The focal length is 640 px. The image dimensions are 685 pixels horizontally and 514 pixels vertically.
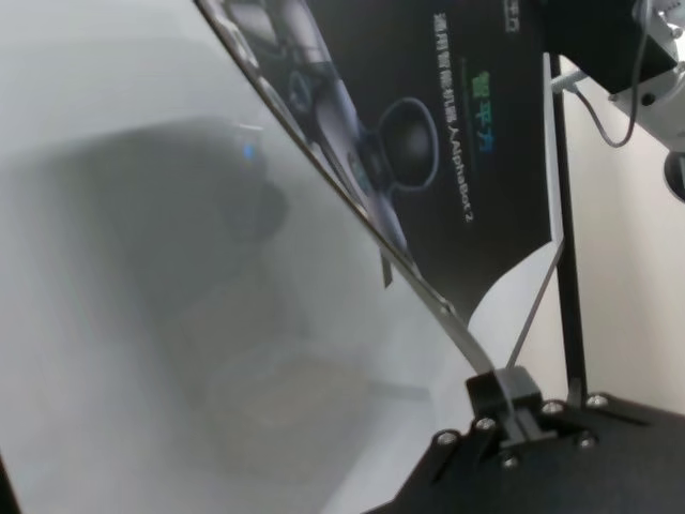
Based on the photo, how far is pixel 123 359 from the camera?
0.233 metres

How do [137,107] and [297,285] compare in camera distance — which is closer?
[137,107]

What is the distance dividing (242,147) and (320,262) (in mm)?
90

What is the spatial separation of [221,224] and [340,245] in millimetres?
111

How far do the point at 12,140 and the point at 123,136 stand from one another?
0.146 feet

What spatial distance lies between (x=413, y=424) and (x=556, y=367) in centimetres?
98.6

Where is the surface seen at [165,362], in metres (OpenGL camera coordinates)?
(-0.072, -0.036, -0.252)

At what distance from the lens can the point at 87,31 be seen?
0.719 feet

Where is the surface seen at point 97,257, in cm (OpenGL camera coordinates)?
(-8.7, 0.4, -22.4)

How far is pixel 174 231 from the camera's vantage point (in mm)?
258

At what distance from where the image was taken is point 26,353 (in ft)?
0.649

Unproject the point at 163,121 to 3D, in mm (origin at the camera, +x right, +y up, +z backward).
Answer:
(-73, 57, -251)

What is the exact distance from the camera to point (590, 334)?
1.441m

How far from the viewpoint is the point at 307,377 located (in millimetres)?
348

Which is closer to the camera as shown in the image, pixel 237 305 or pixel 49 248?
pixel 49 248

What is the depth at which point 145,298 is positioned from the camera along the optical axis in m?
0.243

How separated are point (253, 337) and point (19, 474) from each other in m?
0.125

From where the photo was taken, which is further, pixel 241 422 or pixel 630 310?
pixel 630 310

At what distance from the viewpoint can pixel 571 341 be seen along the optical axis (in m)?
1.429

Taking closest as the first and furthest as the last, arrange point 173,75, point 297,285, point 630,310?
point 173,75
point 297,285
point 630,310

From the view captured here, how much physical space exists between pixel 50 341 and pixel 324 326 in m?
0.180

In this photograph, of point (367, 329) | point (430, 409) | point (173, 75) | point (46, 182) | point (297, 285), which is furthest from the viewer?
point (430, 409)

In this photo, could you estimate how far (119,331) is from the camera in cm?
23.1
